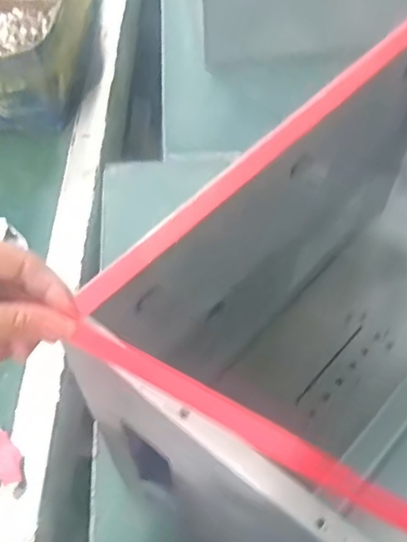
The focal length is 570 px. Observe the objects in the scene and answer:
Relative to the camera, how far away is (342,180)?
2.122 feet

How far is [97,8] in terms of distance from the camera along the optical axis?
1.125 m

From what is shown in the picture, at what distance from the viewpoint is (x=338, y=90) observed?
0.471 meters

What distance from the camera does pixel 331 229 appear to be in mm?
693

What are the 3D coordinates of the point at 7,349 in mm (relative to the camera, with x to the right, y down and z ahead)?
(-103, 44, 306)

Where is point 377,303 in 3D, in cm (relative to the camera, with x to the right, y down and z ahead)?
(28.0, 5.6, 91.1)

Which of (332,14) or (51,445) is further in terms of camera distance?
(332,14)

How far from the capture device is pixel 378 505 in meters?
0.568

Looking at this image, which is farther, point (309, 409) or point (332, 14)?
point (332, 14)

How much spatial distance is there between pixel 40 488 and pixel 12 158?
21.40 inches

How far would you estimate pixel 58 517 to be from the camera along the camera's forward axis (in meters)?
0.589

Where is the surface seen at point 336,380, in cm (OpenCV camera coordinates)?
(15.9, 13.2, 66.1)

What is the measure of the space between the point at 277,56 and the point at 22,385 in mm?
661

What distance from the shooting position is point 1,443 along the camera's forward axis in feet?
2.016

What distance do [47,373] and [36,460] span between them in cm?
10.3

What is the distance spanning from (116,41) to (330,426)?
0.780 metres

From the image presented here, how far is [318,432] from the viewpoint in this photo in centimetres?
62.5

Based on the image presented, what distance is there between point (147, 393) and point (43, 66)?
2.292ft

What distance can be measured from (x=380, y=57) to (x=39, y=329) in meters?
0.356

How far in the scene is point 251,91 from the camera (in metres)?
1.000
